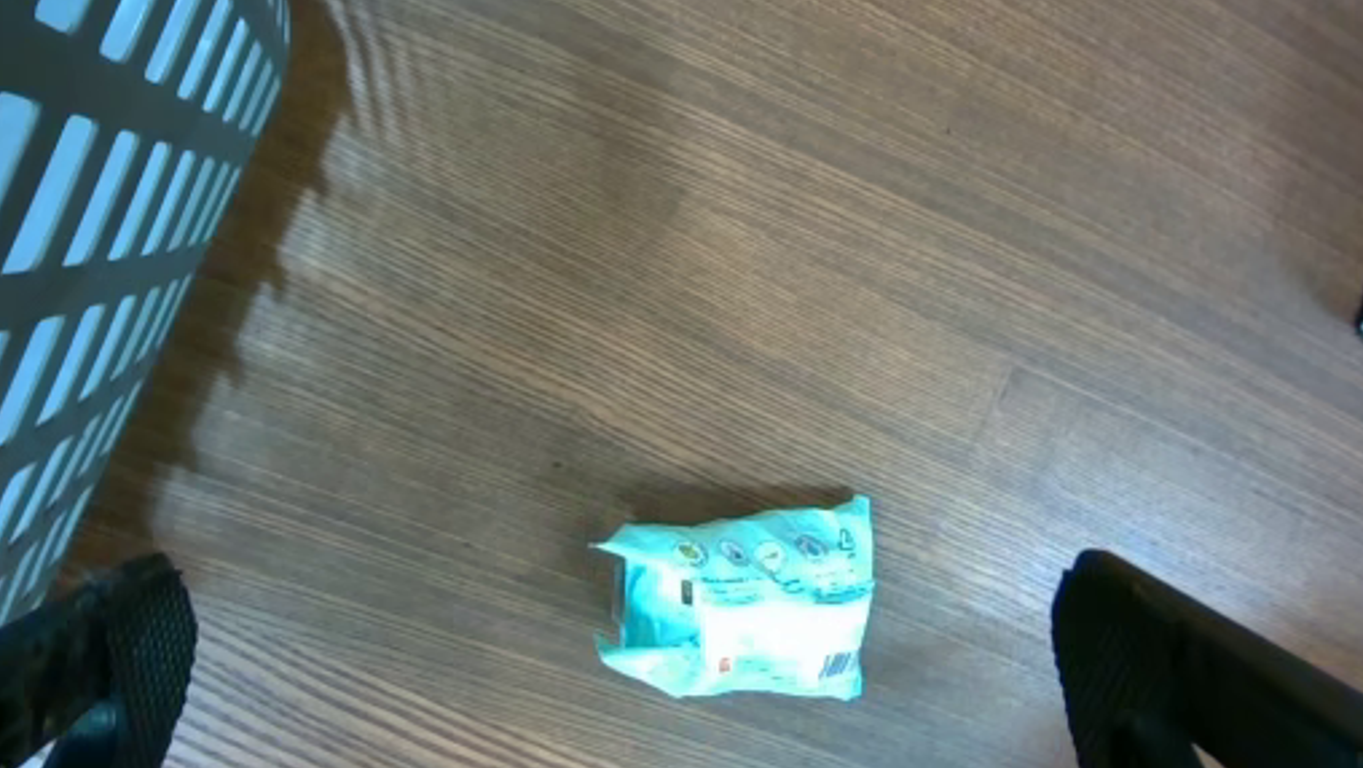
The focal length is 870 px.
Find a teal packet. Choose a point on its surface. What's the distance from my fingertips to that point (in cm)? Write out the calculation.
Where the fingertips would meet: pixel (619, 601), depth ≈ 9.5 cm
Teal packet: pixel (741, 594), depth ≈ 31.7 cm
Forward = object depth − fingertip depth = 31.7 − 9.5 = 22.2 cm
Right of the fingertips ≈ 4.2 cm
Down from the fingertips ≈ 7.6 cm
Total distance = √(forward² + right² + down²) = √(22.2² + 4.2² + 7.6²) = 23.8 cm
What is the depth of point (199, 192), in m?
0.239
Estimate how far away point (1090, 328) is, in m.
0.375
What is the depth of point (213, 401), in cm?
32.0
